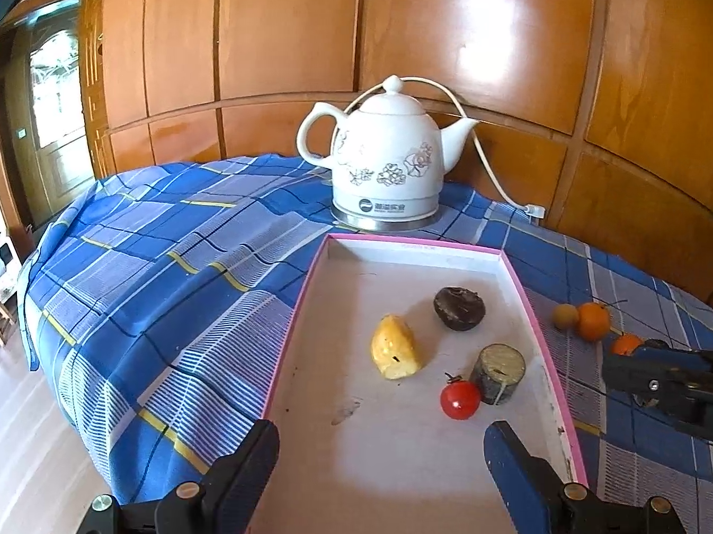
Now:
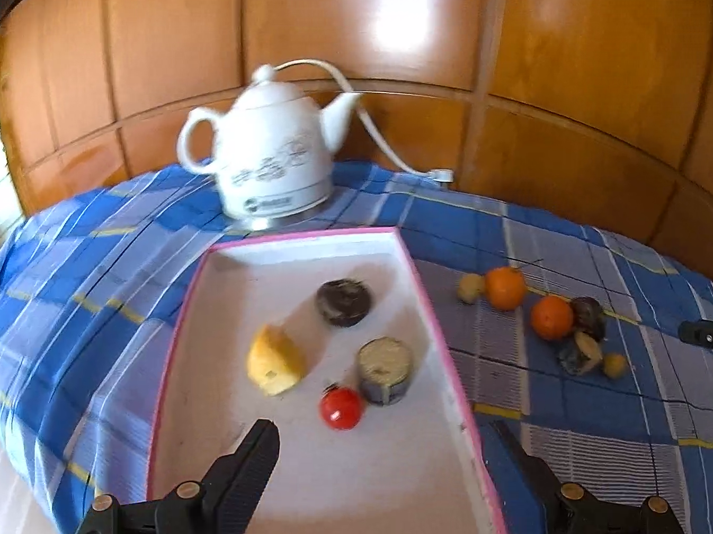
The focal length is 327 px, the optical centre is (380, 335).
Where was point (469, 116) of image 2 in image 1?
[565, 159]
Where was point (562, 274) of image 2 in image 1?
[635, 319]
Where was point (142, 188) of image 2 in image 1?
[238, 170]
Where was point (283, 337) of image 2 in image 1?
[407, 329]
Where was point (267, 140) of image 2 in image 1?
[393, 147]
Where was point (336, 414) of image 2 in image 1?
[455, 404]
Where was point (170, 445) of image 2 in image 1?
[279, 410]
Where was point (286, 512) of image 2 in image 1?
[394, 489]
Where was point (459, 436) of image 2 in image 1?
[555, 439]
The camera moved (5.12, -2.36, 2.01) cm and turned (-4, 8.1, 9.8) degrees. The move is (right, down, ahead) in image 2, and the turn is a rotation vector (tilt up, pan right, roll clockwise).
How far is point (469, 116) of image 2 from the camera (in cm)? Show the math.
Same point in image 1: (565, 159)
Lens distortion: too large to triangulate
Depth ≈ 39.6 cm
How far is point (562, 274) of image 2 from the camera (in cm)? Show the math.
Same point in image 1: (635, 319)
Lens distortion: too large to triangulate
Depth ≈ 33.9 cm
